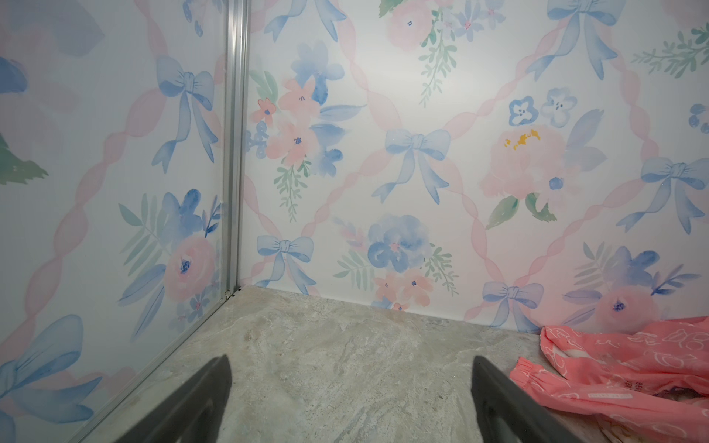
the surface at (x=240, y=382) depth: 35.1 cm.
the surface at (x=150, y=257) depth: 38.8 cm.
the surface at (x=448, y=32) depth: 50.8 cm.
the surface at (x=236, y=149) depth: 54.9 cm.
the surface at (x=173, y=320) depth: 46.0 cm.
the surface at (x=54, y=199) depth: 25.3 cm.
